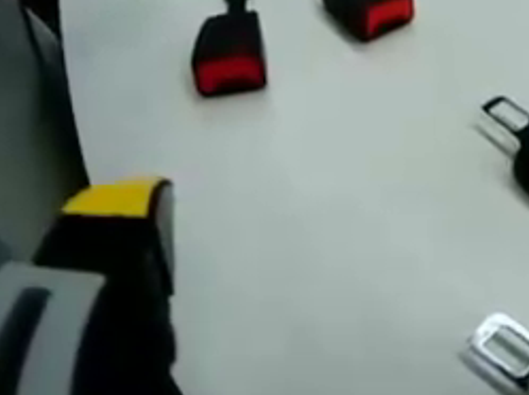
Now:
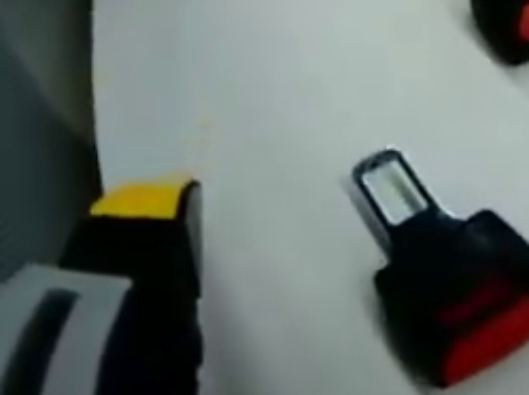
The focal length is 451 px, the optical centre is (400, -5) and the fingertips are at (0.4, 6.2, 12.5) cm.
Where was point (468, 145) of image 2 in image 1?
out of view
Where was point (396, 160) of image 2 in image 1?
[502, 325]
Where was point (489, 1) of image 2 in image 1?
out of view
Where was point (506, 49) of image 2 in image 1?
out of view
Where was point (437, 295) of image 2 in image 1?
out of view
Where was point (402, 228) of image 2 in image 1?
out of view
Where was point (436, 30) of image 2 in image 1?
[484, 195]
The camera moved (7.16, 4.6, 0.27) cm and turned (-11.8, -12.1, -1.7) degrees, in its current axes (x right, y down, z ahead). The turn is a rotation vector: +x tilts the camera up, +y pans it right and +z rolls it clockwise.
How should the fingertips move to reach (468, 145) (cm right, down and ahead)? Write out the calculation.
In image 1: out of view, so can't triangulate
Estimated depth: about 17.1 cm
Right of the camera: about 2.7 cm
Down from the camera: about 6.0 cm
Offset = (right, down, depth) - fingertips = (2.7, 6.0, 17.1) - (0.4, 6.2, 12.5) = (2.3, -0.2, 4.6) cm
If I closed now, would that point be between the fingertips? no
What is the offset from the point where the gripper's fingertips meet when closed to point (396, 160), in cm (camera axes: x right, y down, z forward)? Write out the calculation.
In image 1: (502, 325)
Lens distortion: too large to triangulate
Estimated depth: about 16.1 cm
Right of the camera: about -0.2 cm
Down from the camera: about 6.2 cm
Offset = (right, down, depth) - fingertips = (-0.2, 6.2, 16.1) - (0.4, 6.2, 12.5) = (-0.6, 0.0, 3.6) cm
If I closed now, would that point be between the fingertips? no
